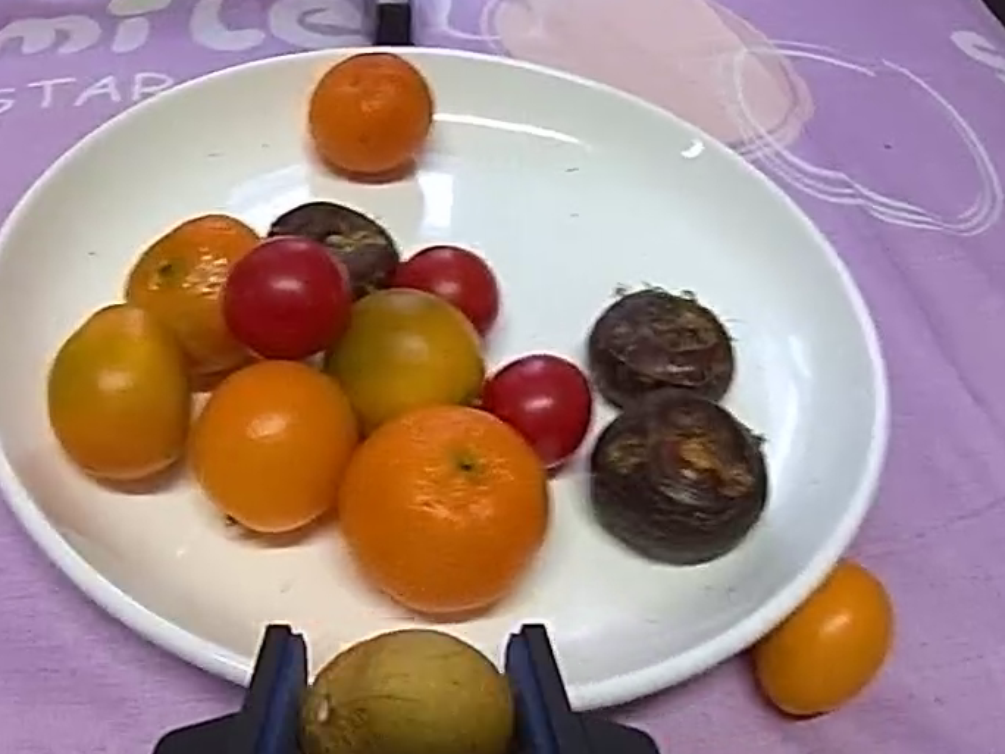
Please work out how wide the dark red tomato located at [287, 290] is.

Best guess: 3.0cm.

How long would a straight line from the dark red tomato located at [287, 290] to the plate located at [581, 191] be?

Around 15.3cm.

From the camera's point of view, is the dark red tomato located at [287, 290] or the plate located at [581, 191] farther away?

Probably the plate.

